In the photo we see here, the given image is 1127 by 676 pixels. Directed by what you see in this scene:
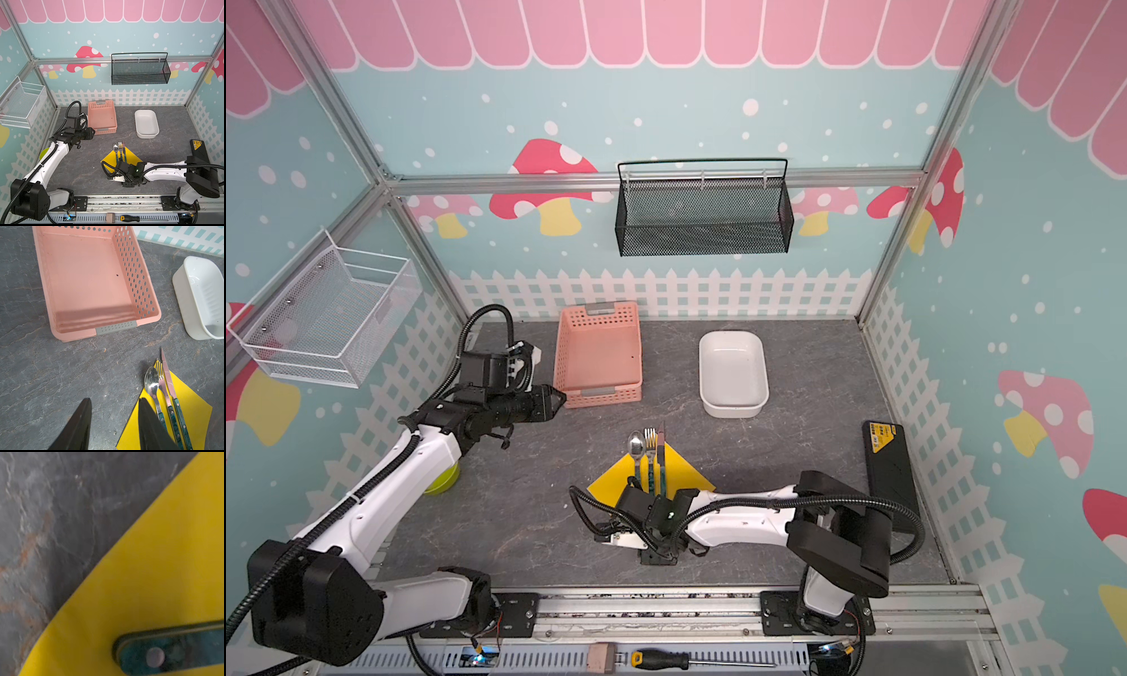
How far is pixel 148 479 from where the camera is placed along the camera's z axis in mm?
103

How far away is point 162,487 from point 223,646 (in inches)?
2.15

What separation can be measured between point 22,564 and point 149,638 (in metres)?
0.048

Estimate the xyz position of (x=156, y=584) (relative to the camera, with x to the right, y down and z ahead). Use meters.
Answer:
(0.014, 0.007, 0.107)

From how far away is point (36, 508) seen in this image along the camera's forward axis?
0.089 m

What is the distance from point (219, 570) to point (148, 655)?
39 mm

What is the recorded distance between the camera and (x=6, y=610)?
0.088 meters

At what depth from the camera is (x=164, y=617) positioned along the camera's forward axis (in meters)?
0.109

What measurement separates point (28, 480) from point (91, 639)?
54 millimetres

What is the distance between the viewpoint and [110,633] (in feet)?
0.336

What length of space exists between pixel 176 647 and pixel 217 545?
37 millimetres

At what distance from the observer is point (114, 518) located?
0.327 ft

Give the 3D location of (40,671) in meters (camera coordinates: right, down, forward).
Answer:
(-0.024, 0.034, 0.094)

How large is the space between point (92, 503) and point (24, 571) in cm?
3.0

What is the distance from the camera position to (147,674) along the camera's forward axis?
101 mm

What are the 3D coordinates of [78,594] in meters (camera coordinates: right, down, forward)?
(-0.012, 0.010, 0.097)

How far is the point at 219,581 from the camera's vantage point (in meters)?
0.116

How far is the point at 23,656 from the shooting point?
3.60 inches
